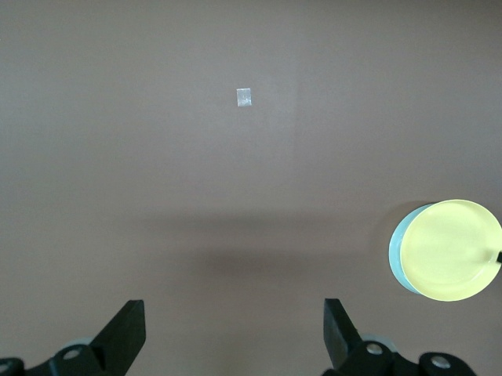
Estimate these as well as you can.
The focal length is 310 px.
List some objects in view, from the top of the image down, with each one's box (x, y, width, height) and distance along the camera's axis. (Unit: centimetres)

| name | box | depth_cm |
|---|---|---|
| small silver square sticker | [237, 88, 15, 19] | 52.3 |
| yellow plate | [401, 200, 101, 101] | 54.7 |
| blue bowl | [389, 204, 44, 91] | 54.8 |

